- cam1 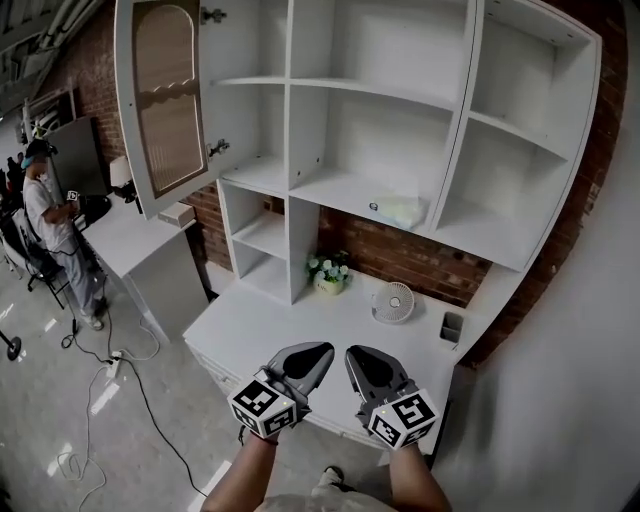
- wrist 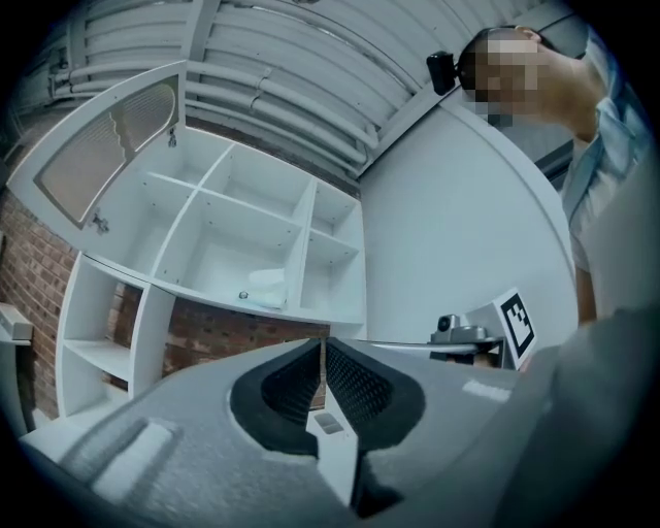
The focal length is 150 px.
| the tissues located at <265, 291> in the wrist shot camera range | 434 millimeters. |
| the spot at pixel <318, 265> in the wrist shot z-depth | 849 millimeters. |
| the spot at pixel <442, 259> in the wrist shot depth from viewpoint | 713 millimeters. |
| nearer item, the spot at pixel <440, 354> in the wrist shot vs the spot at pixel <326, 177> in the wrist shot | The spot at pixel <440, 354> in the wrist shot. |
